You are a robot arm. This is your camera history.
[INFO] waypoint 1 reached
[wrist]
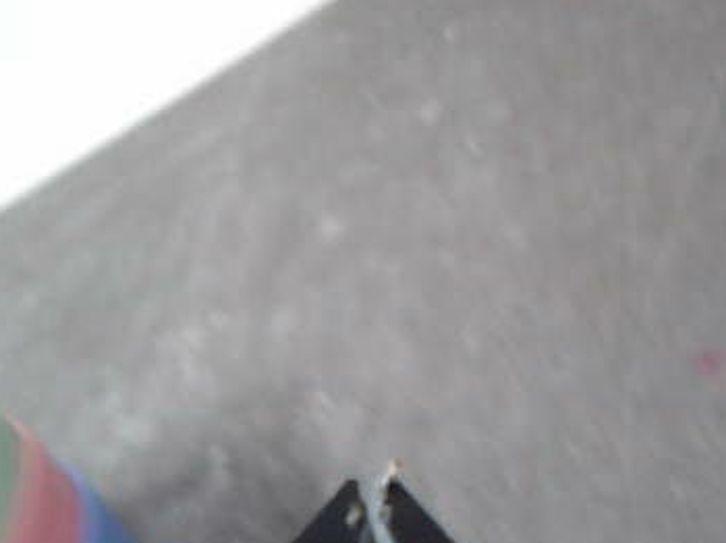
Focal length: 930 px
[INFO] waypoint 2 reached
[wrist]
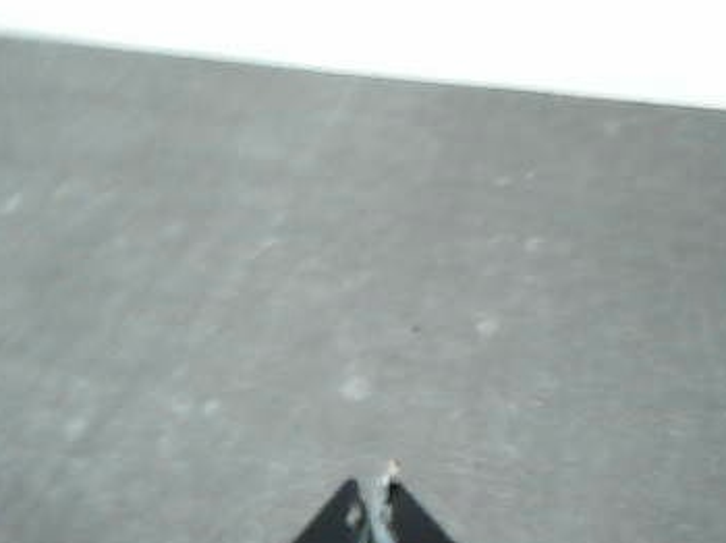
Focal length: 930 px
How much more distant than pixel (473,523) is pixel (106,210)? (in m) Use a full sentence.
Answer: The difference in camera distance, pixel (106,210) minus pixel (473,523), is 0.204 meters.
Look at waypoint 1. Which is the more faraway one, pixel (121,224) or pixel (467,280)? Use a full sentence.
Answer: Given pixel (121,224) and pixel (467,280), the farther one from the lens is pixel (121,224).
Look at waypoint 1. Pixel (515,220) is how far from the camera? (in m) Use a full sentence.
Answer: Judging by eye, pixel (515,220) is 0.399 meters from the camera.
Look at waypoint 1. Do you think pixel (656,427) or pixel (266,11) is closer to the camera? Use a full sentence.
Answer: Comparing pixel (656,427) and pixel (266,11), the smaller distance from the camera belongs to pixel (656,427).
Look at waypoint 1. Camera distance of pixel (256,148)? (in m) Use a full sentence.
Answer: From the lens, pixel (256,148) is about 0.633 meters away.
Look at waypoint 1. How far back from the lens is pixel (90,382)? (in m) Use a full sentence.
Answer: Pixel (90,382) sits 0.523 meters from the camera.
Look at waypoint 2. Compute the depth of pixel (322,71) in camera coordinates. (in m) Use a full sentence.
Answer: The camera is separated from pixel (322,71) by 0.777 meters.
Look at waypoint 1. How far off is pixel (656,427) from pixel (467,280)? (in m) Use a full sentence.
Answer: The distance separating pixel (467,280) and pixel (656,427) is roughly 0.125 meters.
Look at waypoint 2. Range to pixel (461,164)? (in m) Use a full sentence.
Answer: Pixel (461,164) sits 0.666 meters from the camera.
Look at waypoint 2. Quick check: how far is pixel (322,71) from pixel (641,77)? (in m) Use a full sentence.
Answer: A string stretched from pixel (322,71) to pixel (641,77) would measure 0.252 meters.
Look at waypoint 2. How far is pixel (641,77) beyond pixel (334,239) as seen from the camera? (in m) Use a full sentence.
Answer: The depth of pixel (641,77) minus the depth of pixel (334,239) comes out to 0.119 meters.
